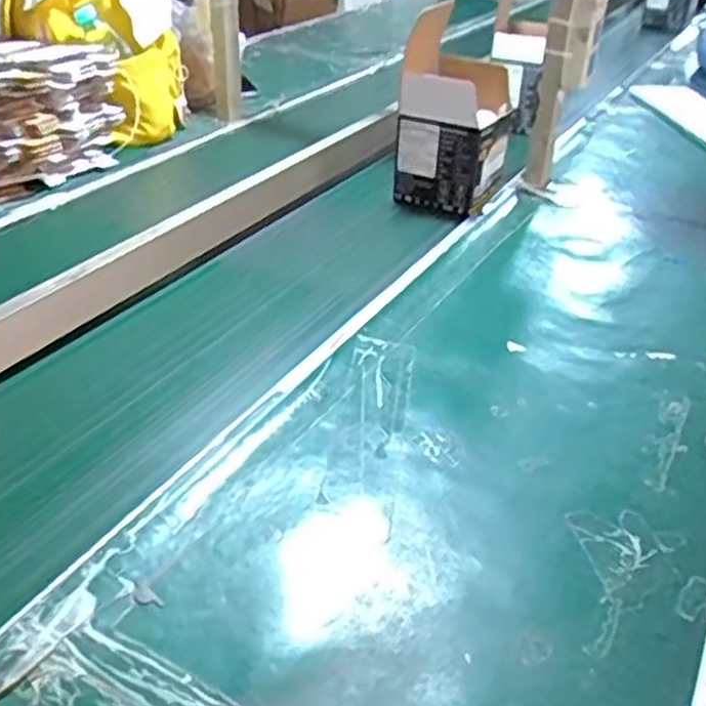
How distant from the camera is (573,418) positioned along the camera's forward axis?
75.0cm

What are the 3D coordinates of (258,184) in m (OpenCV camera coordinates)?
(-0.126, -0.225, 1.071)

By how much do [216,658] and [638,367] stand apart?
52.8 cm

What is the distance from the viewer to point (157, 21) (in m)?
1.369

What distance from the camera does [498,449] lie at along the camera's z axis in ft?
2.308

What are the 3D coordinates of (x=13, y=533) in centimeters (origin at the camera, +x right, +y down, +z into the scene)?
(-26.0, 13.8, 61.1)

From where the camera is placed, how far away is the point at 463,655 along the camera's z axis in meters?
0.521

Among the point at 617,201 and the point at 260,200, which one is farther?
the point at 617,201

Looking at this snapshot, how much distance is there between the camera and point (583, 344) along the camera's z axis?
868 mm

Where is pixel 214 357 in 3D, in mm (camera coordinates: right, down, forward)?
(-144, 4, 831)

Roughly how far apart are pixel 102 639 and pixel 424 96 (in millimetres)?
842

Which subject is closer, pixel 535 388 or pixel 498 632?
pixel 498 632

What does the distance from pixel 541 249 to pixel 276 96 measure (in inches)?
31.71

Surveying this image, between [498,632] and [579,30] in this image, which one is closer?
[498,632]

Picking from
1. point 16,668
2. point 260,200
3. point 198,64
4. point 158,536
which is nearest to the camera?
point 16,668

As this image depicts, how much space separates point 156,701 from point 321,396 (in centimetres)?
33.3

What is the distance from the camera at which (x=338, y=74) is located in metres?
1.943

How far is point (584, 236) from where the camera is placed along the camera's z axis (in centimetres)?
111.5

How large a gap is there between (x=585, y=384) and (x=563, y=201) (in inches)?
18.86

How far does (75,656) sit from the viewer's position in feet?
1.660

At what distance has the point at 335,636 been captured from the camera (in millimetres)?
526

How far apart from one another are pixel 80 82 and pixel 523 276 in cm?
73.1

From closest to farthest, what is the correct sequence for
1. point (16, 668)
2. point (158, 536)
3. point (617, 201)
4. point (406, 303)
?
point (16, 668)
point (158, 536)
point (406, 303)
point (617, 201)
